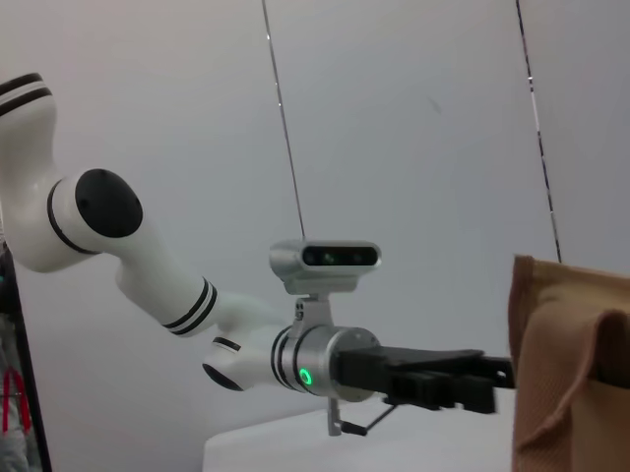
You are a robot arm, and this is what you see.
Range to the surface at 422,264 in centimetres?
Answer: 91.3 centimeters
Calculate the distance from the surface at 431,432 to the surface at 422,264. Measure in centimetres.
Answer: 24.8 centimeters
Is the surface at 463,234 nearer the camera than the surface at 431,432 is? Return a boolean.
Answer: false
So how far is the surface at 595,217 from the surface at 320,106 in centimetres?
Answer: 44.1 centimeters
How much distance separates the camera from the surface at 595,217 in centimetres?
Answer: 89.7 centimeters
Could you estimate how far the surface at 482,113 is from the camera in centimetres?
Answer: 89.9 centimeters
